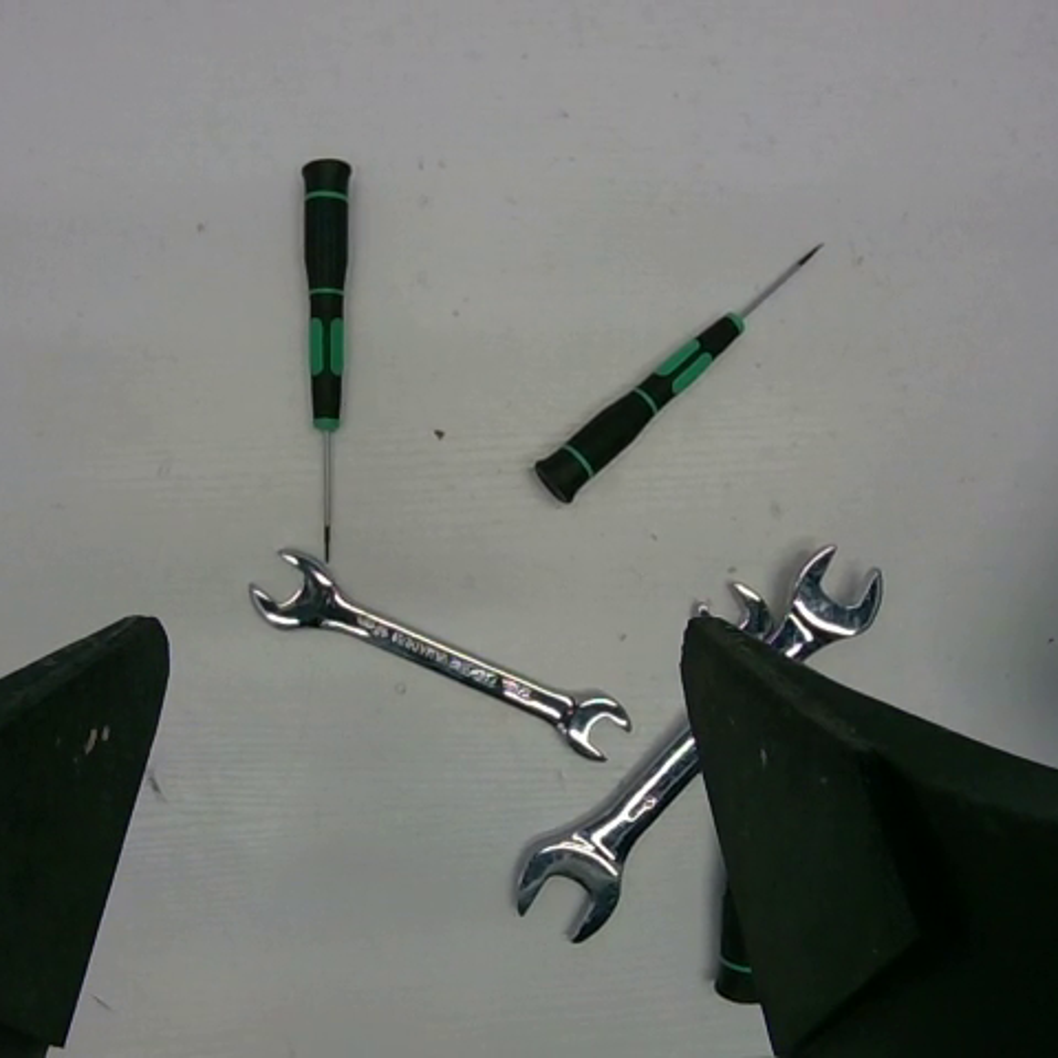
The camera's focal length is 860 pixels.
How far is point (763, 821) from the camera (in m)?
0.11
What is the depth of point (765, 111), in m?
0.34
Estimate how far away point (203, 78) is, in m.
0.32
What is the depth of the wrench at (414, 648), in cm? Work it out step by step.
Physical size ≈ 12.0 cm
Endpoints: (296, 593), (589, 730)
Size in pixels = sqrt((589 - 296)^2 + (730 - 593)^2) = 323 px
Depth = focal length * physical size / size in pixels = 860 * 12.0 / 323 = 32.0 cm
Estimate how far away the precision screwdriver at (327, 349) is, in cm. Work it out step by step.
Physical size ≈ 14.6 cm
Endpoints: (327, 159), (327, 558)
Size in pixels = 558 - 159 = 399 px
Depth = focal length * physical size / size in pixels = 860 * 14.6 / 399 = 31.5 cm
